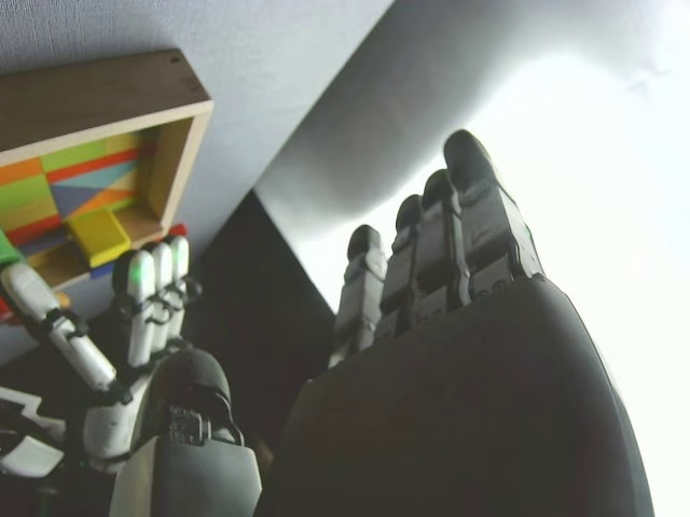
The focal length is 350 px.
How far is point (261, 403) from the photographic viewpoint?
0.86 m

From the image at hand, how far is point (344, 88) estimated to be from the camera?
1.588 feet

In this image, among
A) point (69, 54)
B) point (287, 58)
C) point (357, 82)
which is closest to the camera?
point (69, 54)

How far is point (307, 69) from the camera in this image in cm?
26.5

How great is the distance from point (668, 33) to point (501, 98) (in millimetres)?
151

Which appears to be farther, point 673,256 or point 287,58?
point 673,256

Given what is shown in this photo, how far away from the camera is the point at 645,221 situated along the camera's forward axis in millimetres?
396

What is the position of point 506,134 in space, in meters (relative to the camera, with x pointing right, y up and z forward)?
(0.162, 0.166, 0.419)

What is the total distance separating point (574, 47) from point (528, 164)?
4.83 inches

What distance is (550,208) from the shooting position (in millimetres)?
442

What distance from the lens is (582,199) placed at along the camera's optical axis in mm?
418

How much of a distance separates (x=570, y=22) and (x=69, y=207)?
0.45 m

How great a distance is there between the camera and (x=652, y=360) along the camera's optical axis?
0.48 metres

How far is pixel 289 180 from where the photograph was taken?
61.8cm

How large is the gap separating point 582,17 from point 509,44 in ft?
0.22

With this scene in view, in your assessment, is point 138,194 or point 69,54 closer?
point 69,54

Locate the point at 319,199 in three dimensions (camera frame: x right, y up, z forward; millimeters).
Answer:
(-85, 130, 614)

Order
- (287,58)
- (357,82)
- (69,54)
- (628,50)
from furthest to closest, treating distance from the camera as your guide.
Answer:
(357,82) → (628,50) → (287,58) → (69,54)

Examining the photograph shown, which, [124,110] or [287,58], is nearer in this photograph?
[124,110]

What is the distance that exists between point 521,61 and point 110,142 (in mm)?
383

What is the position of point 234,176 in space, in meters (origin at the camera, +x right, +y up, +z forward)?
(-0.147, 0.108, 0.389)

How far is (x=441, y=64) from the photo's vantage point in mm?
411

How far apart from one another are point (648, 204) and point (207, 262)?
771 millimetres
